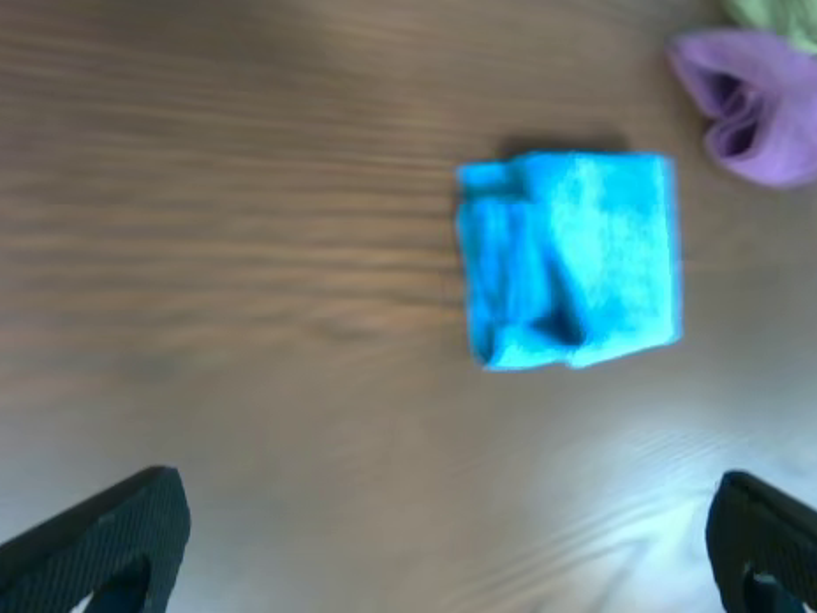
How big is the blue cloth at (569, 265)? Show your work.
Actual size ≈ 12.1 cm
Opposite edges: (564, 154), (574, 367)
Apparent size = √((574 - 564)² + (367 - 154)²) = 213 px
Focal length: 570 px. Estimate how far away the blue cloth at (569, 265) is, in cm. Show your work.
Distance from the camera = focal length × actual size / apparent size = 570 × 12.1 / 213 = 32.4 cm
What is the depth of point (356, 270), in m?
0.284
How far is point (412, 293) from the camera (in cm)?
30.2
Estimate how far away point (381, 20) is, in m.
0.298
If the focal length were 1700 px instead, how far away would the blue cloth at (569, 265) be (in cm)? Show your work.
Distance from the camera = focal length × actual size / apparent size = 1700 × 12.1 / 213 = 96.6 cm
